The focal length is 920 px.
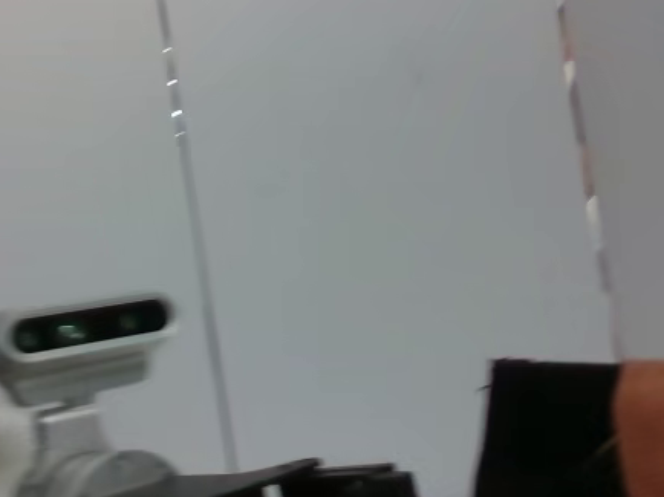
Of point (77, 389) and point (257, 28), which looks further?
point (257, 28)

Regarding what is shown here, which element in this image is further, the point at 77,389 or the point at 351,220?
the point at 351,220

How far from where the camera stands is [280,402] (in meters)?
0.822

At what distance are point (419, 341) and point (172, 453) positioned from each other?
245 mm

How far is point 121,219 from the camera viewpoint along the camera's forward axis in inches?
31.12

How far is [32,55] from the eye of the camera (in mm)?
778

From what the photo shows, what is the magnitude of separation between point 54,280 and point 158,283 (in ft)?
0.284

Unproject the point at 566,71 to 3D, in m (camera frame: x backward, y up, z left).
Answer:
(-0.904, 0.171, -0.226)

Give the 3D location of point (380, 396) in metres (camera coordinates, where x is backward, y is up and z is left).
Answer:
(-0.848, -0.135, -0.044)

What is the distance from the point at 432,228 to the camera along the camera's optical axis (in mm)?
866

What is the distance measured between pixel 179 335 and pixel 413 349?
21.6 centimetres

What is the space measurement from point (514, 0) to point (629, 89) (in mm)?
138

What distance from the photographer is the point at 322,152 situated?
2.752 ft

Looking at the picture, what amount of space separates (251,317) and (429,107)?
0.256 m

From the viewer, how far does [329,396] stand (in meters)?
0.834

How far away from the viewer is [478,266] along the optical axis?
2.881 feet

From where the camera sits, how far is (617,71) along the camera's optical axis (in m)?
0.859

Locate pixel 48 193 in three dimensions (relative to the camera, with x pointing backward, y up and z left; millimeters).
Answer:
(-776, 47, 240)

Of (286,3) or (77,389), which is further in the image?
(286,3)

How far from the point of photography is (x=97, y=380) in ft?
1.441

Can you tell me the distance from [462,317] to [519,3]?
0.305 meters
